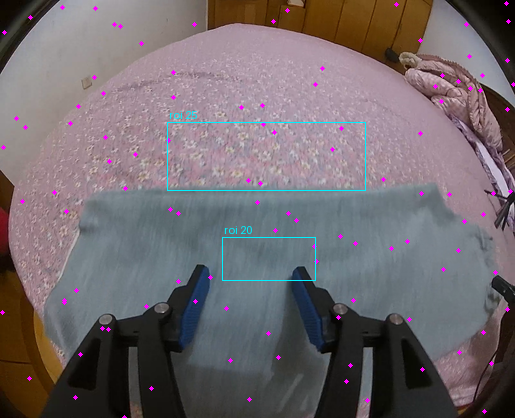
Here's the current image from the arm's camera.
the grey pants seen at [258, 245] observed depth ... 5.0 in.
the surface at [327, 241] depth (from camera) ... 5.3 in.
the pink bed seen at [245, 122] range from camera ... 7.4 in.
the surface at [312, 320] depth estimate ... 3.0 in.
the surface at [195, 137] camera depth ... 6.8 in.
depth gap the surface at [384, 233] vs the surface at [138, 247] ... 1.1 in.
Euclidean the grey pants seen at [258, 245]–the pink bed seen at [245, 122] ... 5.2 in.
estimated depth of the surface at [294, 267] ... 4.9 in.
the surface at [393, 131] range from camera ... 9.3 in.
